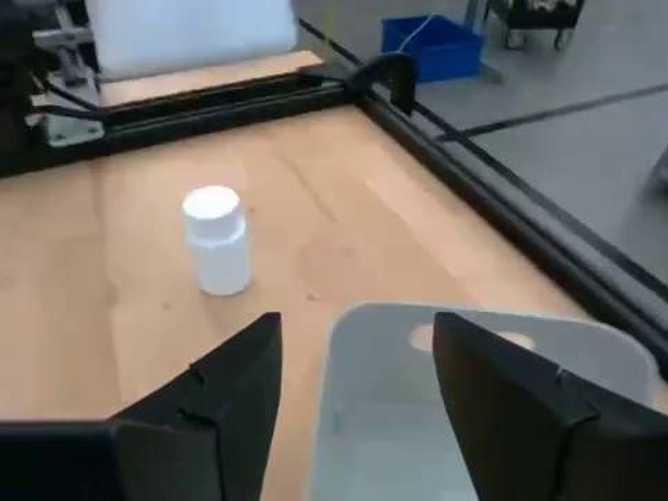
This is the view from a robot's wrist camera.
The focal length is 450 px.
[INFO] the surface at column 439, row 36 minus the surface at column 330, row 162 depth: 2.34 m.
[INFO] the surface at column 589, row 198 distance to camera: 1.84 m.
[INFO] distance the surface at column 38, row 145 to the surface at column 611, row 36: 3.83 m.
